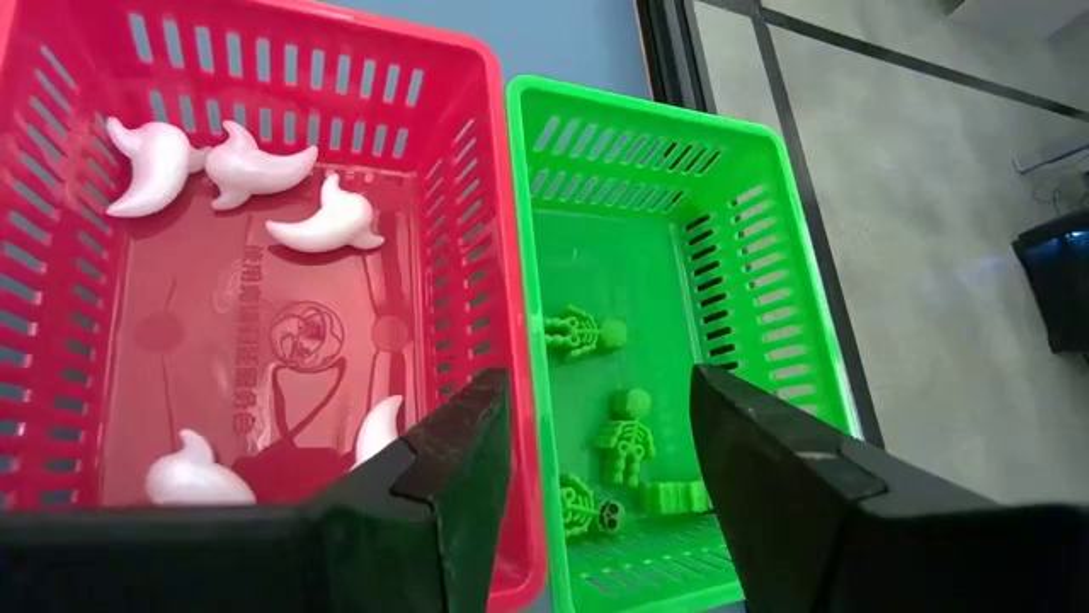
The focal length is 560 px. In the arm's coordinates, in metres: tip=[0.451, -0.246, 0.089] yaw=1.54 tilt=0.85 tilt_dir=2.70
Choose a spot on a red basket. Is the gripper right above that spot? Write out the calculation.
Red basket: at (68, 341)
Spot straight below the gripper: (536, 426)
Gap right in the image ≈ -0.107 m
Gap up in the image ≈ 0.019 m
Image right, in the arm's axes = (cos(yaw), sin(yaw)) = (cos(1.54), sin(1.54)) = (0.031, 1.000)
Image up, in the arm's axes = (-sin(yaw), cos(yaw)) = (-1.000, 0.031)
Move = gap right × image right + gap up × image up = -0.107 × (0.031, 1.000) + 0.019 × (-1.000, 0.031) = (-0.022, -0.106) m
Goal = tip + move = (0.451, -0.246) + (-0.022, -0.106) = (0.429, -0.352) m
Distance to move = √((-0.022)² + (-0.106)²) = 0.108 m
Lined up (within 0.02 m)? 0.108 ≥ 0.02, so no
